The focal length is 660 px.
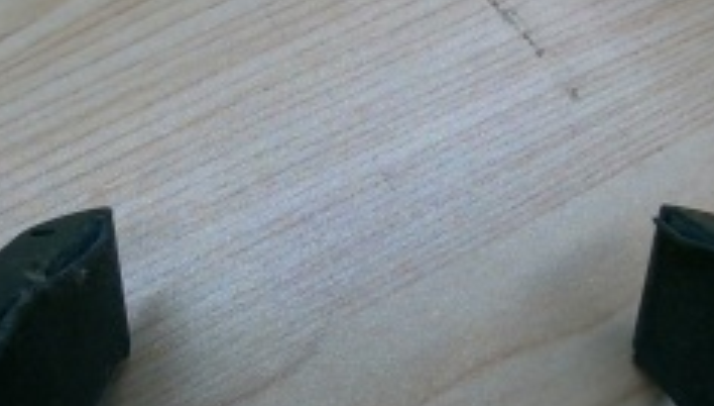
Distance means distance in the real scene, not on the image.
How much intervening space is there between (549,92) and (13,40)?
100 mm

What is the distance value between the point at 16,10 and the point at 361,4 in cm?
6.7

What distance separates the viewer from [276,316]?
0.10 metres

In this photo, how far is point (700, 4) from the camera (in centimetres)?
13.6

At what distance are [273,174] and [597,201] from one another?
0.06 m

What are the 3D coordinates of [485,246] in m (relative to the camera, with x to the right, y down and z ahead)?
(0.021, 0.007, 0.107)

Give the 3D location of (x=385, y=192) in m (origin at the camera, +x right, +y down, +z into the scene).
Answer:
(0.005, -0.002, 0.111)

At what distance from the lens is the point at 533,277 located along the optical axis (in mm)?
105

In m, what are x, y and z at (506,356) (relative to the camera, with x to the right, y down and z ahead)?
(0.023, 0.023, 0.098)

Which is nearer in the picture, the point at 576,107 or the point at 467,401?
the point at 467,401

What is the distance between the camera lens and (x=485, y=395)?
95 mm

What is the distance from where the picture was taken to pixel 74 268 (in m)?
0.07

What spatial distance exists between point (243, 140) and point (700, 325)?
76 mm

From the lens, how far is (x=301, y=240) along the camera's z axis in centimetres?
10.6

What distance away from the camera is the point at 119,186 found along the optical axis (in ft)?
0.36

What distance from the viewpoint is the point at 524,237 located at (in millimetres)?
108

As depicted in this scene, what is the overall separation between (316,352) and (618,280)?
0.05 m

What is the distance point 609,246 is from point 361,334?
0.143 feet

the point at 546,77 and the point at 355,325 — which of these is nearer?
the point at 355,325

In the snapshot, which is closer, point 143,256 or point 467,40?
point 143,256

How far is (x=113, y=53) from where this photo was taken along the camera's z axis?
4.90 inches
